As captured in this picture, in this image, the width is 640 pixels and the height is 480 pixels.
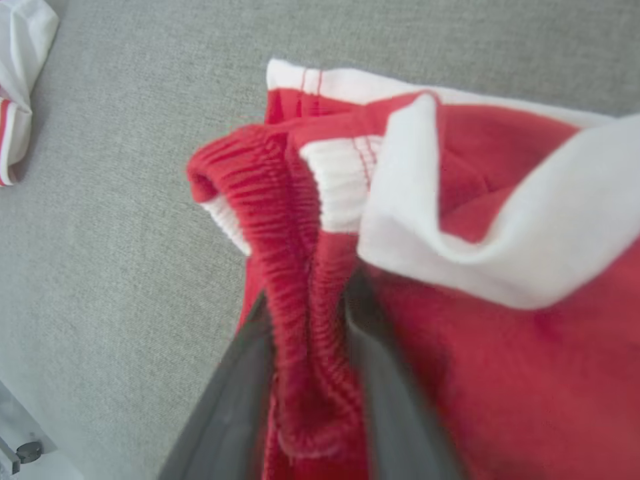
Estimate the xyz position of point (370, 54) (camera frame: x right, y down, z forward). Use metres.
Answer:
(0.018, -0.065, 0.118)

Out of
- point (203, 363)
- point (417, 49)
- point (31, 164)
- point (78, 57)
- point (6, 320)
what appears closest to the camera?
point (417, 49)

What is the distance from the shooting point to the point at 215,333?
0.474ft

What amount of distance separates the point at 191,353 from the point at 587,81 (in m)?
0.18

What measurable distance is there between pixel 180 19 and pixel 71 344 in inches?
8.14

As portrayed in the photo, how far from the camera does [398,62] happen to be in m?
0.11

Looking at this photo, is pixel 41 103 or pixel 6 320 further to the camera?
pixel 6 320

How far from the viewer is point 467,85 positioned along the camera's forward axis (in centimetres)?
10.2

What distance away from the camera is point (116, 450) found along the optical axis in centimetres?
19.3

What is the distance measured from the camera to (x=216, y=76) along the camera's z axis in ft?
0.50

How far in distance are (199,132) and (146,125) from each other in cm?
4.0

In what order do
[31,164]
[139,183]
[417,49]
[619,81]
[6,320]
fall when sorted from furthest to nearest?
[6,320]
[31,164]
[139,183]
[417,49]
[619,81]

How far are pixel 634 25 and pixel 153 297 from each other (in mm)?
206

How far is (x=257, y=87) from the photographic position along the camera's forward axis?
5.51 inches

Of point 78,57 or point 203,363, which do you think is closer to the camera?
point 203,363

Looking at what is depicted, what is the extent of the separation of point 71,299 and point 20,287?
8.1cm

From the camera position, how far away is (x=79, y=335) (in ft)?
0.67

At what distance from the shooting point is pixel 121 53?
188mm

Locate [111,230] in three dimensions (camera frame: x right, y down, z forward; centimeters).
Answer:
(-11.6, -0.5, 18.3)

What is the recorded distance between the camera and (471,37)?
0.10 metres

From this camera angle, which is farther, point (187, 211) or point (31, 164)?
point (31, 164)

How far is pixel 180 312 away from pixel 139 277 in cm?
3.4

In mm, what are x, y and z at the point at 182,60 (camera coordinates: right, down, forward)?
(-66, -86, 163)
